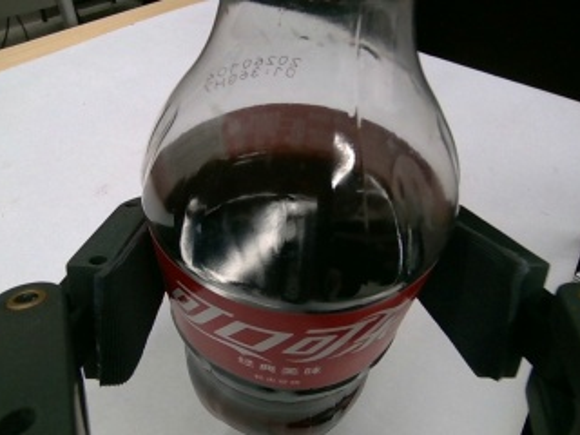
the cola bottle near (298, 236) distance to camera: 6.5 centimetres.
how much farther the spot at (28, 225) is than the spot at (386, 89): 17.9 centimetres.
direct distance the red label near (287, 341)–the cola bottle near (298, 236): 2.0 centimetres.
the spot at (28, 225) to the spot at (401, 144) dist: 26.1 centimetres.
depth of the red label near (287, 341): 7.0 centimetres.
